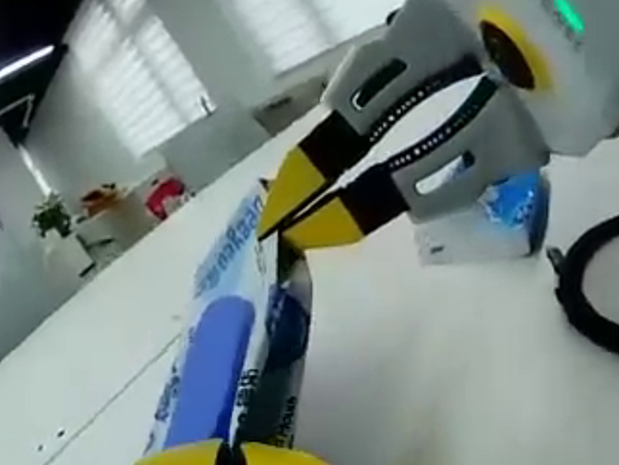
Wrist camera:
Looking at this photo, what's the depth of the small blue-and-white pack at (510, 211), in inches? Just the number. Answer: 11.0
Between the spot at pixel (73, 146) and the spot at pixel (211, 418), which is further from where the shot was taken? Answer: spot at pixel (73, 146)
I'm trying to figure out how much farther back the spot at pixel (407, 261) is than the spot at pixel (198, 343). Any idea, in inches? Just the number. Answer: 7.3
